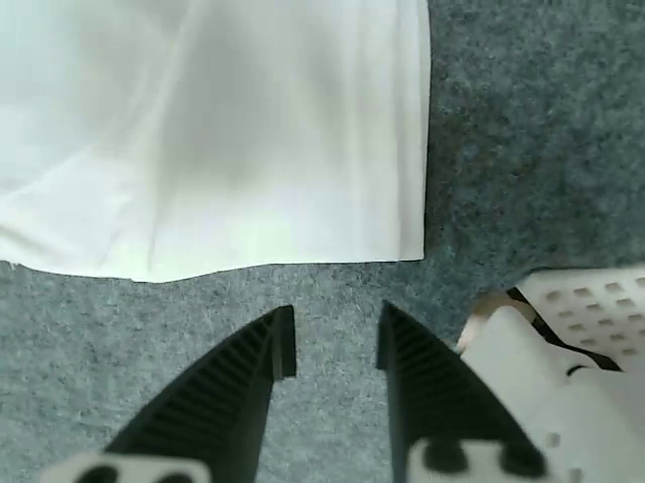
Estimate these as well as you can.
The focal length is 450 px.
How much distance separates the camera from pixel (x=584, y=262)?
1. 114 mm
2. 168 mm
2. 168 mm
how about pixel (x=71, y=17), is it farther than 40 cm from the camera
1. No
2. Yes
1. No
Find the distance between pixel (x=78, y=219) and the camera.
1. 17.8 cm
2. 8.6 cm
1. 17.8 cm
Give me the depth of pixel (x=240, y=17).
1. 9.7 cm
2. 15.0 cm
2. 15.0 cm
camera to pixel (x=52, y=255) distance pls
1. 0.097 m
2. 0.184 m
2. 0.184 m
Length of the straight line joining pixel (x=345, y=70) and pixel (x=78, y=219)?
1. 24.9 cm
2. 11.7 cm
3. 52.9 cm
2. 11.7 cm
